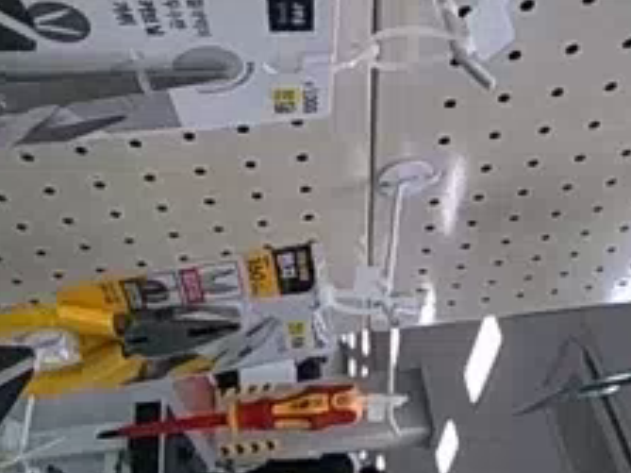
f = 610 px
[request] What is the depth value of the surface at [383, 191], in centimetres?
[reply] Approx. 37.7 cm.
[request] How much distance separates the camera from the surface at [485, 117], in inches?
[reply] Approx. 13.2 in.
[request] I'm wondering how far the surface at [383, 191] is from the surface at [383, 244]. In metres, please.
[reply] Approx. 0.065 m.
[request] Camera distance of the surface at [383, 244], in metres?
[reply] Approx. 0.432 m.
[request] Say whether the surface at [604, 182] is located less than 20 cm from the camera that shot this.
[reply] Nope.
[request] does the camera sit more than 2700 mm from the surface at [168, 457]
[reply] Nope.
